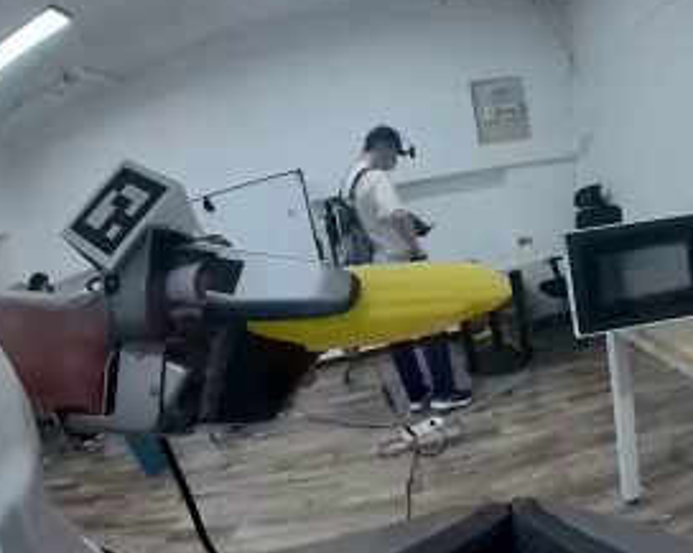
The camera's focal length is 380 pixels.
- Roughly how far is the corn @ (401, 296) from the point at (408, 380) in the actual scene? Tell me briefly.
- The distance separating the corn @ (401, 296) and the point at (408, 380) is roughly 89.0 inches.
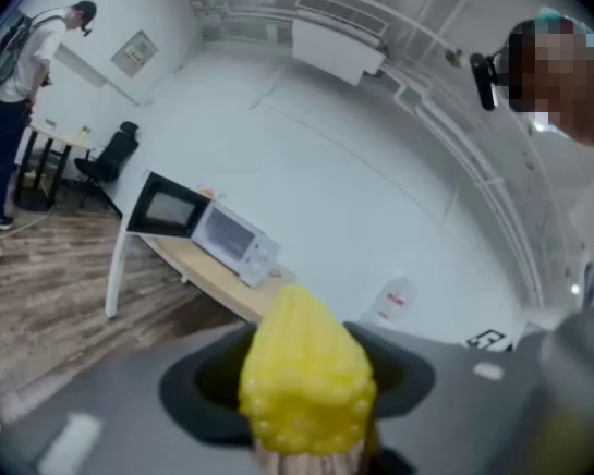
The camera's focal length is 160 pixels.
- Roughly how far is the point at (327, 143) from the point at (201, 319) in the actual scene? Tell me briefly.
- The distance separating the point at (327, 143) and the point at (201, 319) is roughly 82.7 inches.
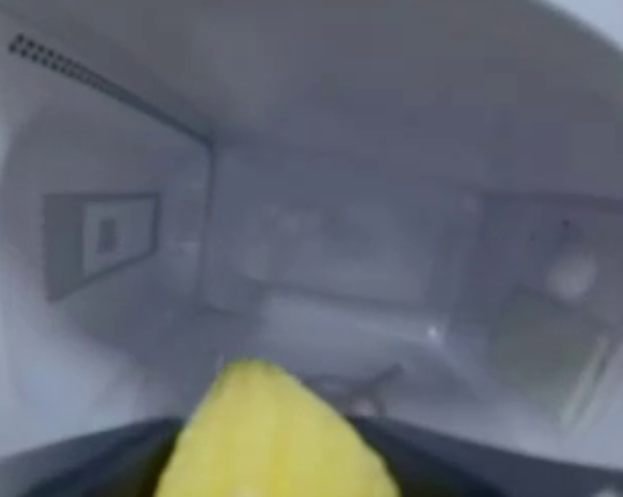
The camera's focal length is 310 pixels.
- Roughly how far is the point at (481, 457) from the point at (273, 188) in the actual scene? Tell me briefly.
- The distance separating the point at (481, 457) and the point at (273, 188) is roughly 10.6 inches.
